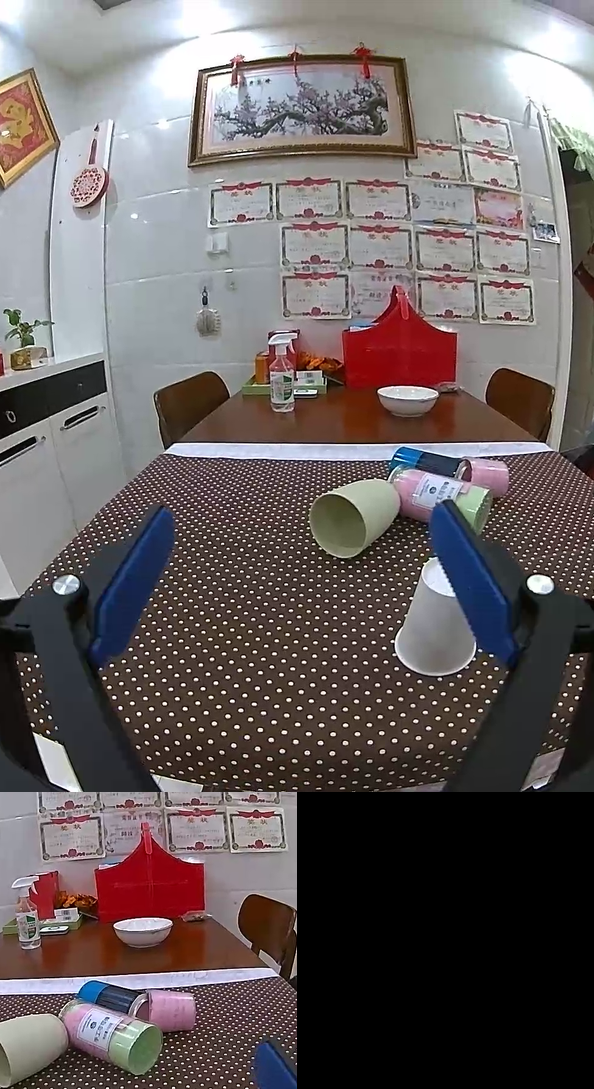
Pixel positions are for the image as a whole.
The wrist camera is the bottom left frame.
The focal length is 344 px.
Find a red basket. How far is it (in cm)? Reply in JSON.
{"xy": [151, 889], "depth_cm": 126.1}
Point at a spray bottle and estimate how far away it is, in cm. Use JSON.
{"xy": [28, 916], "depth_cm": 100.1}
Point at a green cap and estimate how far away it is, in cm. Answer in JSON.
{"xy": [140, 1048], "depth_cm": 39.2}
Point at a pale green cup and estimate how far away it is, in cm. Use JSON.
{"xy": [21, 1049], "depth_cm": 37.8}
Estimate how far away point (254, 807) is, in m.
1.34
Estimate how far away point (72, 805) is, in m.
1.38
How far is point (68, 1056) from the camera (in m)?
0.46
